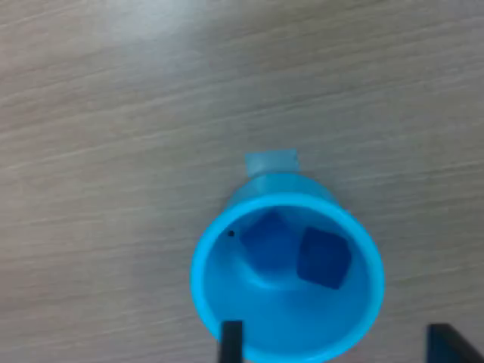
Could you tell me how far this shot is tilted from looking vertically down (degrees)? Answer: 17
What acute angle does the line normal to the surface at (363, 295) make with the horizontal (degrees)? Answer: 4
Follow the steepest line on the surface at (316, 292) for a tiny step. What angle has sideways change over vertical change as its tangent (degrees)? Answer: 4
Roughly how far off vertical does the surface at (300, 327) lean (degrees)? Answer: 2
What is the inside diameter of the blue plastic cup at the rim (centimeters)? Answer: 9.0
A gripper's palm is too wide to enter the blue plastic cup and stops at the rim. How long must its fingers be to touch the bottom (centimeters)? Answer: 7.1
